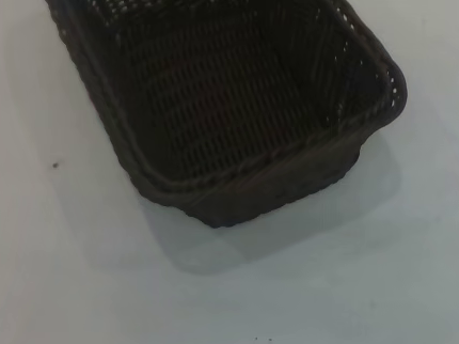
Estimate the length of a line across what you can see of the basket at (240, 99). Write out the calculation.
Physical span ≈ 20.1 cm
Opposite edges: (96, 108), (402, 108)
Span in the image = 402 - 96 = 306 px
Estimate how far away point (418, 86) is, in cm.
58.1
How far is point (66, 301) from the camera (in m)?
0.475
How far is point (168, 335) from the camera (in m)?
0.461
